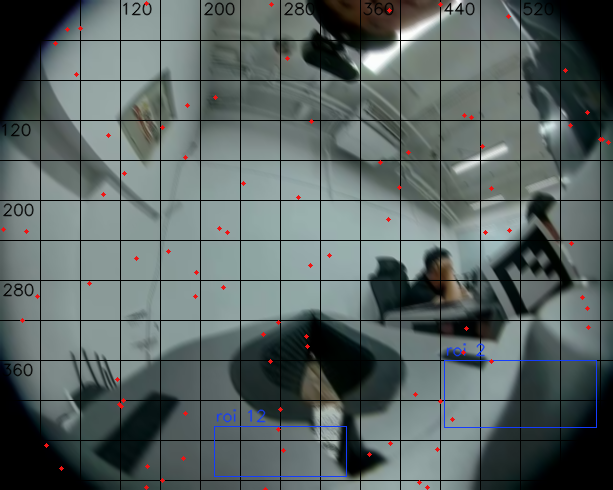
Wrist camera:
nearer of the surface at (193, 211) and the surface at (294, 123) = The surface at (193, 211).
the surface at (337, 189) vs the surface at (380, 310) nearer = The surface at (380, 310).
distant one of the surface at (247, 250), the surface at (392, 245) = The surface at (392, 245).
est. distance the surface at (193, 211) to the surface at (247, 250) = 0.6 m.
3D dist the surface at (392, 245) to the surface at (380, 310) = 1.5 m.
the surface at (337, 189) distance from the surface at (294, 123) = 1.1 m.
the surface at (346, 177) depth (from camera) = 2.0 m.
